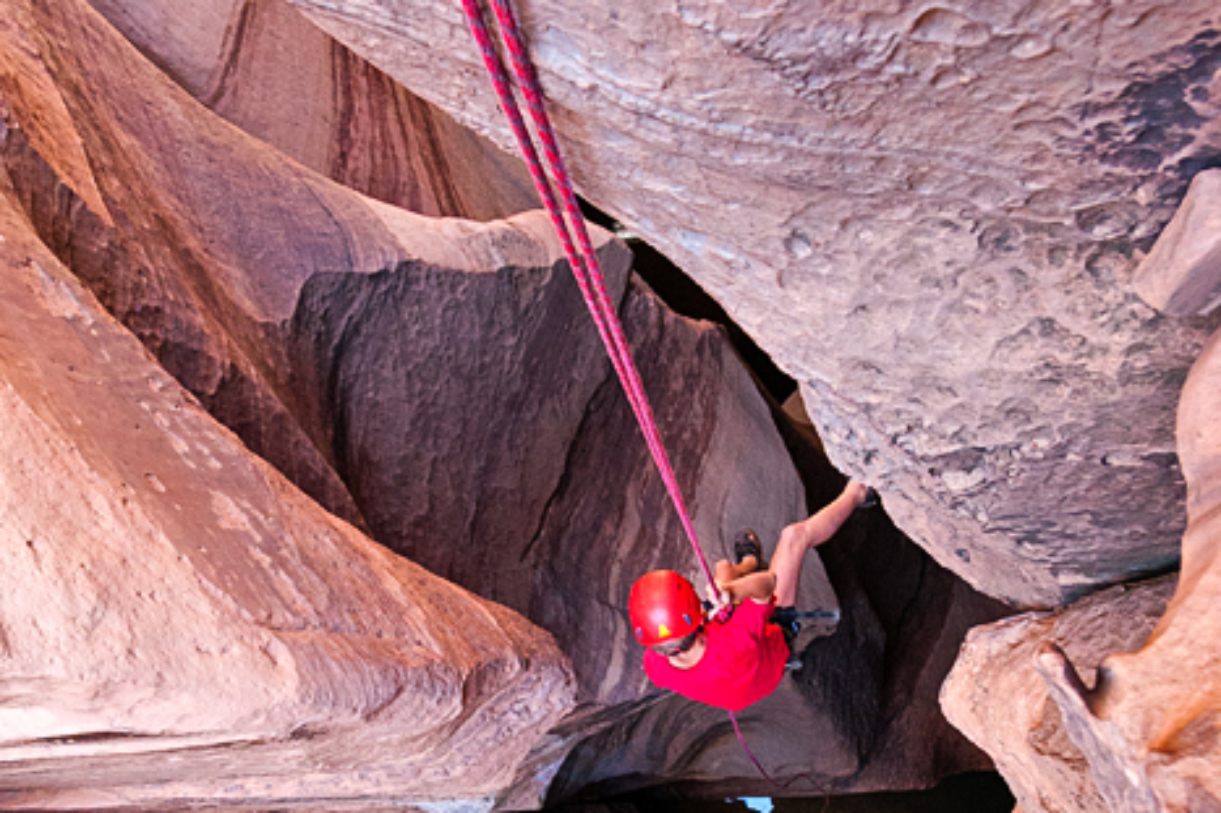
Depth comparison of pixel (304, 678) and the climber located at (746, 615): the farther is the climber located at (746, 615).
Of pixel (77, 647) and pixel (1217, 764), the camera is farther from pixel (77, 647).
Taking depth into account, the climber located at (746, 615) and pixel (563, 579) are 0.9 meters apart.
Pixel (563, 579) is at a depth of 4.2 meters.
